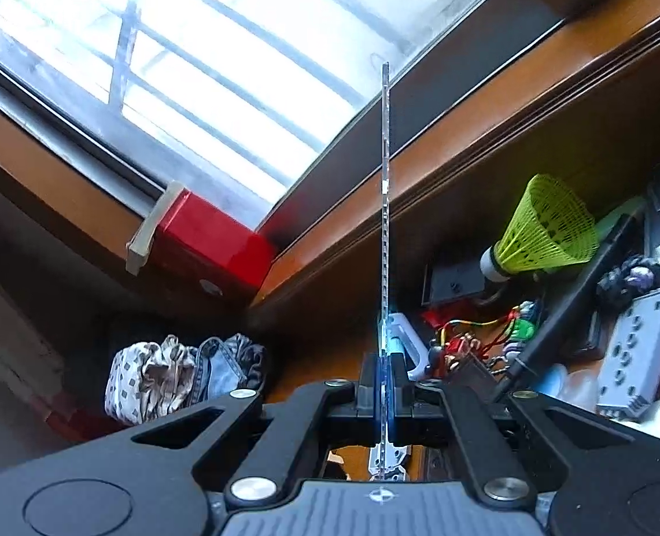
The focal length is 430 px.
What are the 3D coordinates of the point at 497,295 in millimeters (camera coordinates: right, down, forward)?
(120, 20, 293)

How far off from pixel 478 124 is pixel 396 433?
0.838ft

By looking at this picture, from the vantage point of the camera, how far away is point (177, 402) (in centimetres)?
59.5

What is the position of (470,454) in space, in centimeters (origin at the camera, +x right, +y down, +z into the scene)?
(2.3, 3.1, 6.4)

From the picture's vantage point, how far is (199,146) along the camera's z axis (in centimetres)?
77.6

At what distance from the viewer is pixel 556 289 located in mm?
249

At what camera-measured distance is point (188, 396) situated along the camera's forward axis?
0.614 meters

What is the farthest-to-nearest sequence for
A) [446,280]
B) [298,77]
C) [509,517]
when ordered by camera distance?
[298,77] > [446,280] > [509,517]

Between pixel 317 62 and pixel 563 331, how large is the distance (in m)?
0.480

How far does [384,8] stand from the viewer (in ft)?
1.456

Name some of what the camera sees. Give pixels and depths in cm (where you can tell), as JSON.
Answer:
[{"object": "clear plastic stencil ruler", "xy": [384, 204]}, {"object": "red box", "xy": [210, 244], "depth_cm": 66.5}]

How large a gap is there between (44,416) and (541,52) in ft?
4.413

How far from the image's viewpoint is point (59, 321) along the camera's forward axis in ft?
3.487

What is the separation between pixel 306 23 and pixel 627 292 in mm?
492

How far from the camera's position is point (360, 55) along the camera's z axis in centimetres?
51.1

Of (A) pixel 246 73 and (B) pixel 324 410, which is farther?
(A) pixel 246 73

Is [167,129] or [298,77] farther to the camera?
[167,129]

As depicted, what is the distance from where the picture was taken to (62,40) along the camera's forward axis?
25.44 inches
